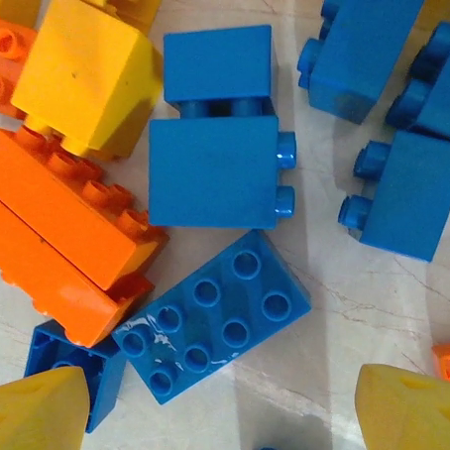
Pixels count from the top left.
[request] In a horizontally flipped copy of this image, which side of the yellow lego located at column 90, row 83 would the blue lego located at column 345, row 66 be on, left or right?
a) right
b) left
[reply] b) left
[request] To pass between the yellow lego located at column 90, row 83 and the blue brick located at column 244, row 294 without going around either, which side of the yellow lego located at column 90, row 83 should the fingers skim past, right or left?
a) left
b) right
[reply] b) right
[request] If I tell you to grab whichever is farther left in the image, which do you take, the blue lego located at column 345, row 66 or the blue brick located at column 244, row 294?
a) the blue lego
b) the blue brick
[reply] b) the blue brick
